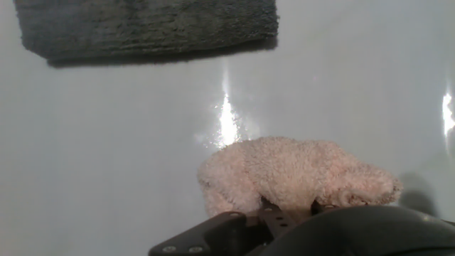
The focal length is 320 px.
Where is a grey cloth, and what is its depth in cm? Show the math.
Position in the image: (73, 28)
Opposite edges: (21, 30), (276, 30)
Span in pixels = 276 - 21 = 255 px
True span ~ 18.6 cm
Depth = focal length * true span / span in pixels = 320 * 18.6 / 255 = 23.3 cm
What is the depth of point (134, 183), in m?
0.253
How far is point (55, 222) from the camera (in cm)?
25.1
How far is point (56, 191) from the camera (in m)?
0.254
